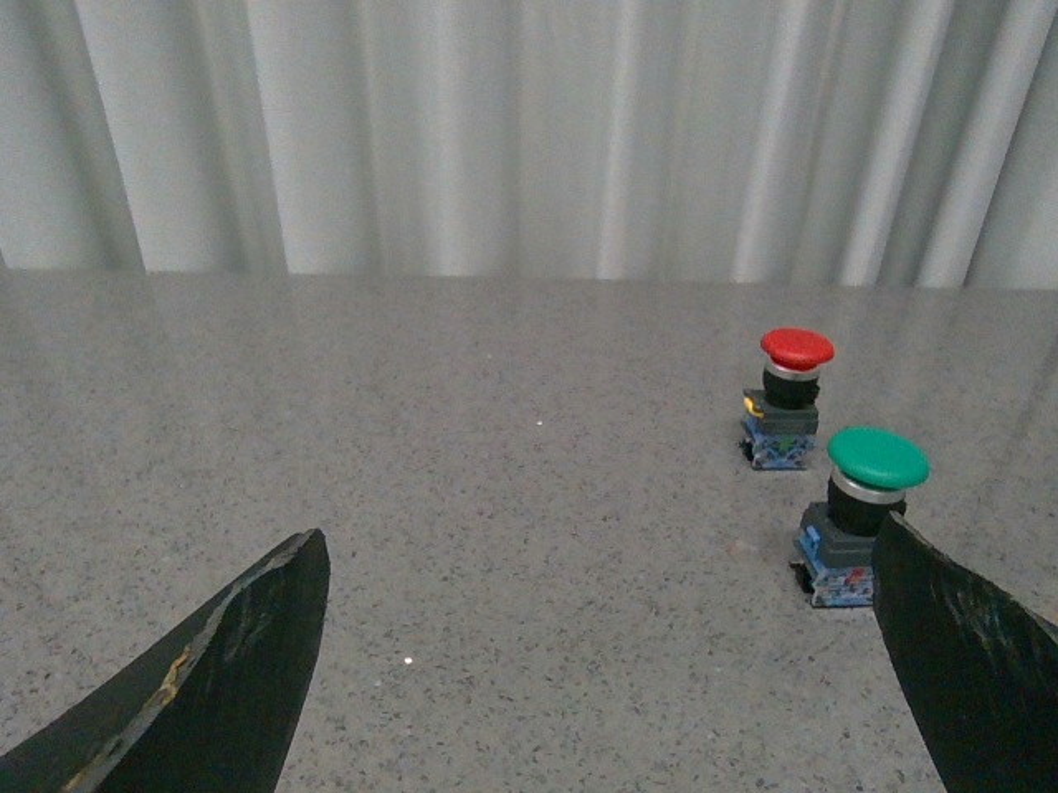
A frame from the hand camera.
How about the red button seen at column 795, row 347, does it exceed 8cm across? No
Need depth of the red button seen at column 795, row 347 from the camera. (in cm) 35.2
